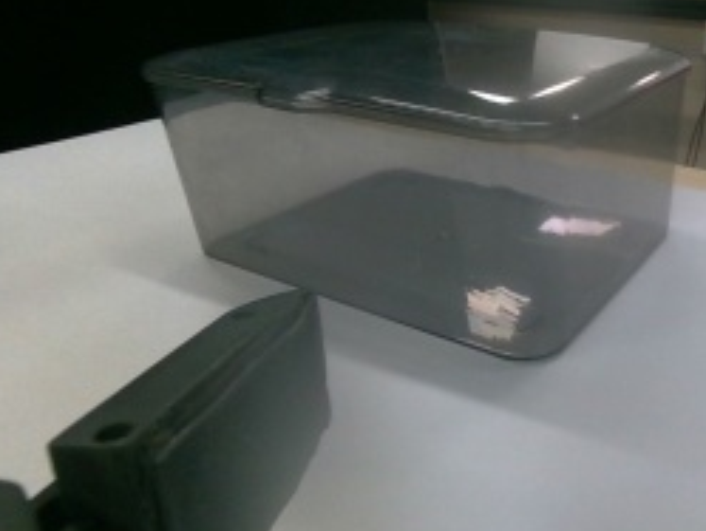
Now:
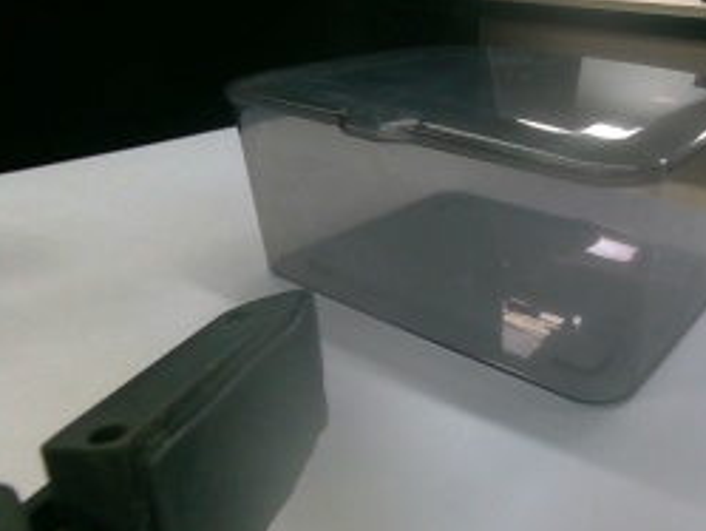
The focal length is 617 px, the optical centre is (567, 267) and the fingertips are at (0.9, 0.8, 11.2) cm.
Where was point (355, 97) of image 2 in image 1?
[272, 70]
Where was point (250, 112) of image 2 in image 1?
[169, 90]
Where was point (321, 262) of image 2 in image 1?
[256, 243]
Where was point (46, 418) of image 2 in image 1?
out of view
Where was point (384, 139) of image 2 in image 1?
[301, 109]
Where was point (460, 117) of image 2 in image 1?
[377, 85]
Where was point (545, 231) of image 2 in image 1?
[467, 195]
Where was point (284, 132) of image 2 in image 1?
[205, 109]
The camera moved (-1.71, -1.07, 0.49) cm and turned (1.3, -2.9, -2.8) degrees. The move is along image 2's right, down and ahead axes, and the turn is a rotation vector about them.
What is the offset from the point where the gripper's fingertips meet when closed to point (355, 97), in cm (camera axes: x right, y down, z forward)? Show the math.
In image 1: (272, 70)
Lens distortion: small
Corrected for the turn = (272, 70) rotated by (-1.3, 2.9, 2.8) degrees = (321, 76)
Shift in x = 321 - 355 = -34 px
Pixels from centre = 321 - 567 = -246 px
Depth = (focal length · move right - pixels from centre · move ahead) / shift = (617 · (-1.71) - (-246) · 0.49) / (-34) = (-1055.07 - (-120.54)) / (-34) = -934.53 / (-34) = 27.5 cm
Right of the camera = (x - centre x) · depth / focal length = (355 - 567) · 27.5 / 617 = -9.4 cm
Down from the camera = (y - centre y) · depth / focal length = (97 - 267) · 27.5 / 617 = -7.6 cm
From the fingertips = (right, down, depth) - fingertips = (-9.4, -7.6, 27.5) - (0.9, 0.8, 11.2) = (-10.3, -8.4, 16.3) cm
If I closed now, would that point be between the fingertips? no
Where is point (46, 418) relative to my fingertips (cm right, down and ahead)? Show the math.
In image 1: out of view, so can't triangulate
Depth by eye ≈ 23.4 cm
Right of the camera ≈ -20.0 cm
Down from the camera ≈ 5.8 cm
From the fingertips = (right, down, depth) - fingertips = (-20.0, 5.8, 23.4) - (0.9, 0.8, 11.2) = (-20.9, 5.0, 12.2) cm
If I closed now, would that point be between the fingertips? no
